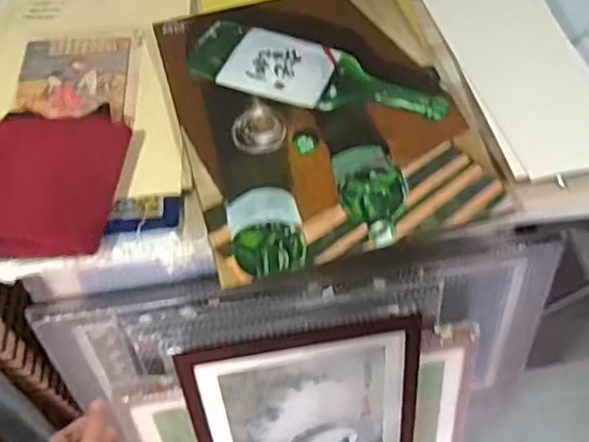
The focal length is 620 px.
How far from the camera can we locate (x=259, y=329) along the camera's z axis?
1040 mm

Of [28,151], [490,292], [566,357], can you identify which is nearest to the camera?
[28,151]

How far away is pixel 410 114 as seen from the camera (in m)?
0.906

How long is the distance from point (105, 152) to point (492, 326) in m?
0.816

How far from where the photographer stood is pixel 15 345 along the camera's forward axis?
1.059 metres

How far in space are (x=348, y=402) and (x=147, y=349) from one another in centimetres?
36.6

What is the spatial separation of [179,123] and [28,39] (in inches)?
13.07

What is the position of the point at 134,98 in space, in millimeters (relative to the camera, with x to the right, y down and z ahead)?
(-247, -189, 956)

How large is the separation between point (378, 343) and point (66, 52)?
0.699 m

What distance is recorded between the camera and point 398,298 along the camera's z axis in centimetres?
105.4

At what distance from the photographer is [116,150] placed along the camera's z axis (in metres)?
0.866

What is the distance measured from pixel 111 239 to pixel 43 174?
119mm

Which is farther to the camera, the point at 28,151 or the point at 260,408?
the point at 260,408

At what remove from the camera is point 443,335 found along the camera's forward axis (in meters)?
1.083

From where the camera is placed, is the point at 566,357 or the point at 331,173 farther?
the point at 566,357

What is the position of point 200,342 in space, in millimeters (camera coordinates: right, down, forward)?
(-157, 202, 1035)

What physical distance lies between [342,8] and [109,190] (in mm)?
493

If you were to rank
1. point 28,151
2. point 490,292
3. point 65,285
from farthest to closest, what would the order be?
point 490,292 > point 65,285 > point 28,151

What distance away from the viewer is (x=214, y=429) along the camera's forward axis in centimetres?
108.5

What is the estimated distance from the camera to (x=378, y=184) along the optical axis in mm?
841

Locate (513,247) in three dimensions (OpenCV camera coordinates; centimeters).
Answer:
(39.1, 4.8, 109.9)

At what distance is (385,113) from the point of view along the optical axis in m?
0.896
